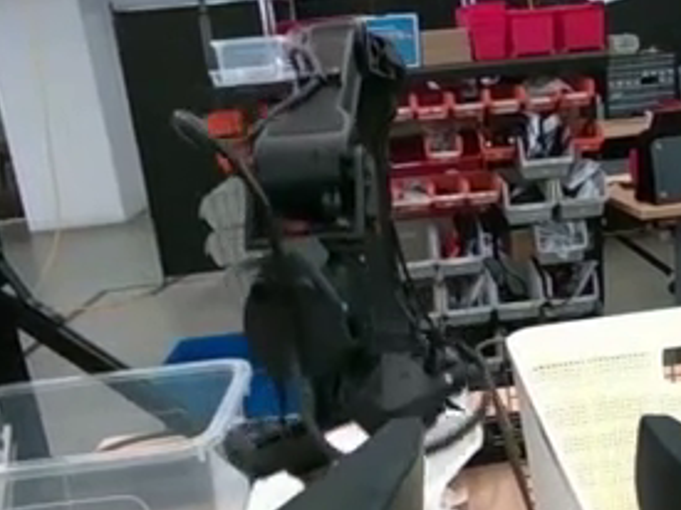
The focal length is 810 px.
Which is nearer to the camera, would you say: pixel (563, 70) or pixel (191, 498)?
pixel (191, 498)
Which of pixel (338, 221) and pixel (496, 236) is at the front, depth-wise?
pixel (338, 221)
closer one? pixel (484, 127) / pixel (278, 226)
pixel (278, 226)
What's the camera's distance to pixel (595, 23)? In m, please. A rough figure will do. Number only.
2.4
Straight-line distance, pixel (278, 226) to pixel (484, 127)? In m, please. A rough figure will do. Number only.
2.1
